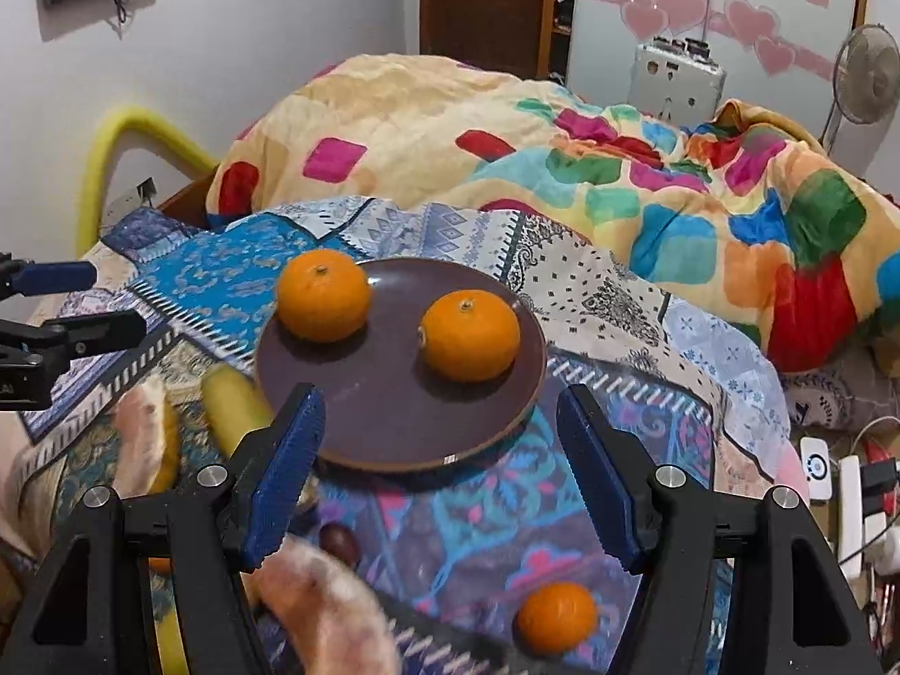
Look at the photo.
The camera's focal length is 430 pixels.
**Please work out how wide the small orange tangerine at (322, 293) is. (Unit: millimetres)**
~65 millimeters

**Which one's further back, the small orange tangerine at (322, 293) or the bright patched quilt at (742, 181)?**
the bright patched quilt

